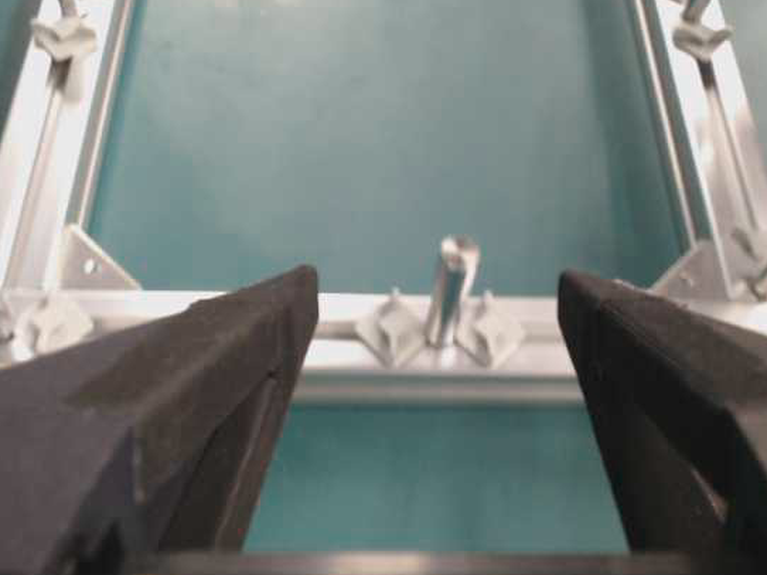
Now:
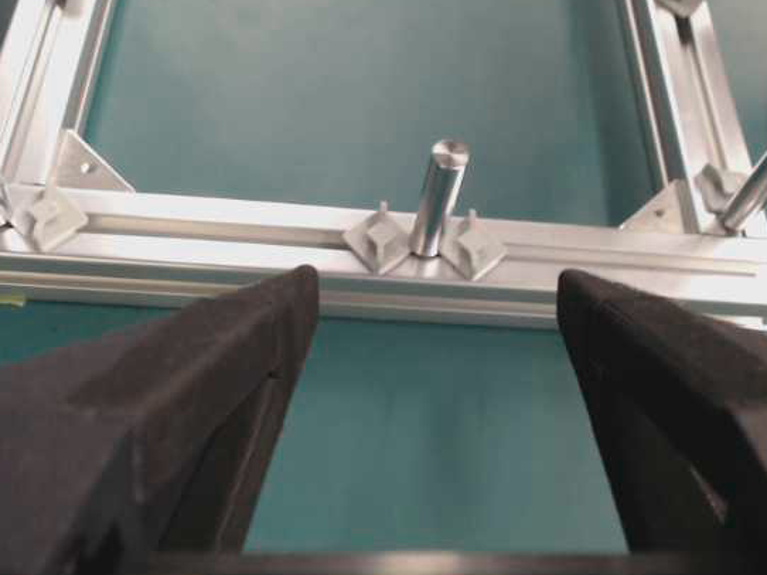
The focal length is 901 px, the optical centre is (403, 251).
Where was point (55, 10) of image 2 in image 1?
[55, 97]
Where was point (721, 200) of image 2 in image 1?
[751, 263]
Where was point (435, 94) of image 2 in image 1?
[448, 155]
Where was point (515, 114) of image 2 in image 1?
[533, 171]
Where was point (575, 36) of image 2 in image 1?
[592, 82]
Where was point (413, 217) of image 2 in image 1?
[427, 303]
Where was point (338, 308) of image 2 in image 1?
[353, 398]
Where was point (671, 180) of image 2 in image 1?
[698, 240]
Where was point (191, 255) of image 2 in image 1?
hidden
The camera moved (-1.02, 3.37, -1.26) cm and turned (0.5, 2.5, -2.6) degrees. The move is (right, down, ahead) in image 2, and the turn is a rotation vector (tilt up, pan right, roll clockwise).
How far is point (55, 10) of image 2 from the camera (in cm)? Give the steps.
Same point in image 1: (55, 97)
Lens distortion: small
With the camera's turn undone = (55, 97) rotated by (-0.5, -2.5, 2.6) degrees = (17, 86)
Disparity in y = 86 − 10 = 76 px
Pixels from centre = 86 − 251 = -165 px
Depth = (focal length × move down − pixels from centre × move ahead) / disparity = (901 × 3.37 − (-165) × (-1.26)) / 76 = (3036.37 − 207.9) / 76 = 2828.47 / 76 = 37.2 cm
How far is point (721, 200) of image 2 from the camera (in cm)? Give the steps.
Same point in image 1: (751, 263)
Lens distortion: small
With the camera's turn undone = (751, 263) rotated by (-0.5, -2.5, 2.6) degrees = (706, 285)
Disparity in y = 285 − 200 = 85 px
Pixels from centre = 285 − 251 = 34 px
Depth = (focal length × move down − pixels from centre × move ahead) / disparity = (901 × 3.37 − 34 × (-1.26)) / 85 = (3036.37 − (-42.84)) / 85 = 3079.21 / 85 = 36.2 cm
